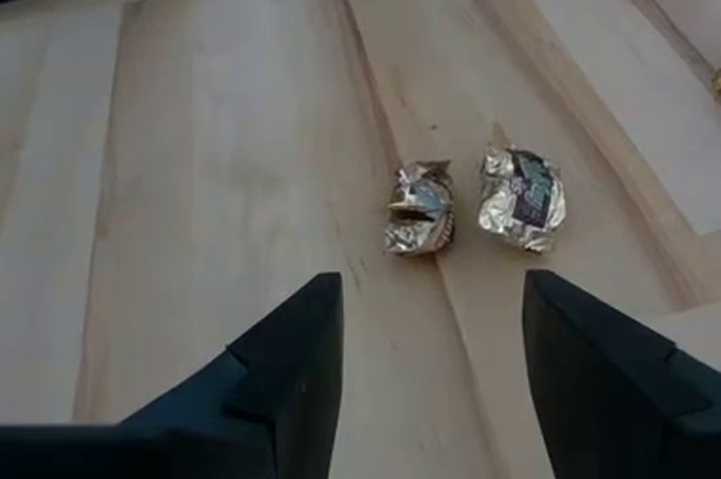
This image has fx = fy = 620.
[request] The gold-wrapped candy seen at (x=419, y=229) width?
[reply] Approx. 2.3 cm
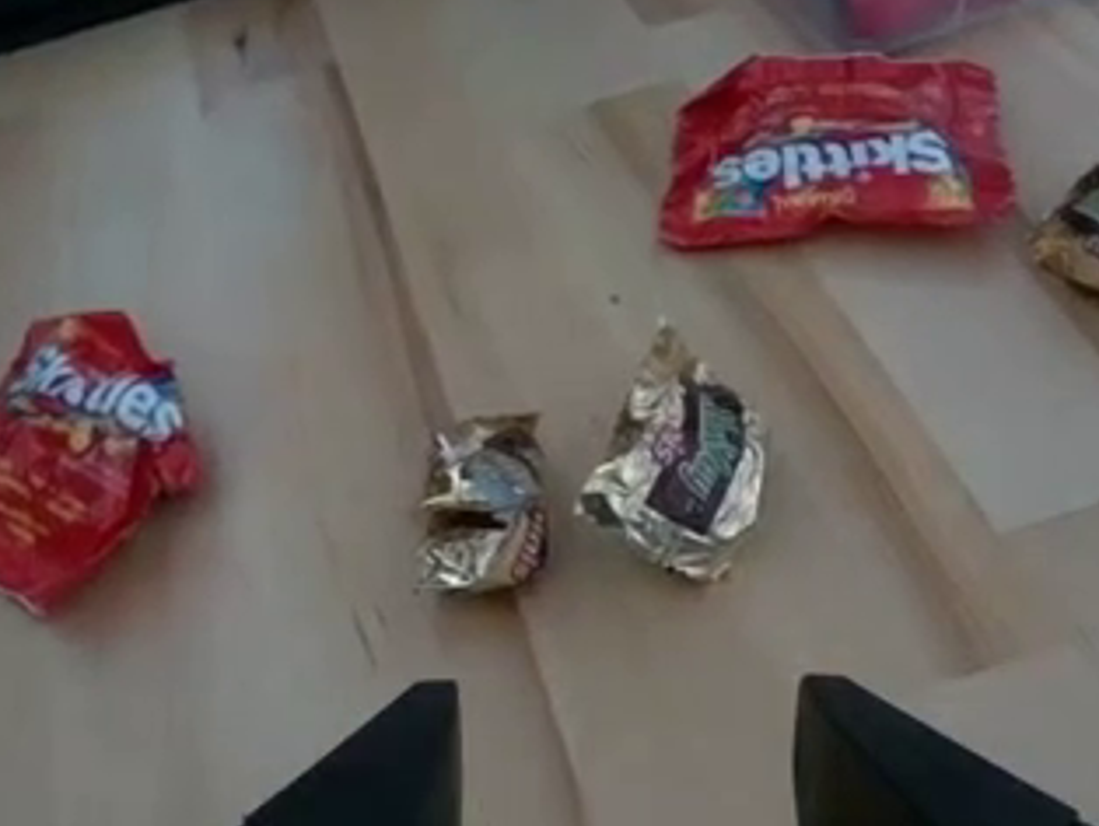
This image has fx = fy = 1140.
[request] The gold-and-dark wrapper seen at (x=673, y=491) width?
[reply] Approx. 3.1 cm
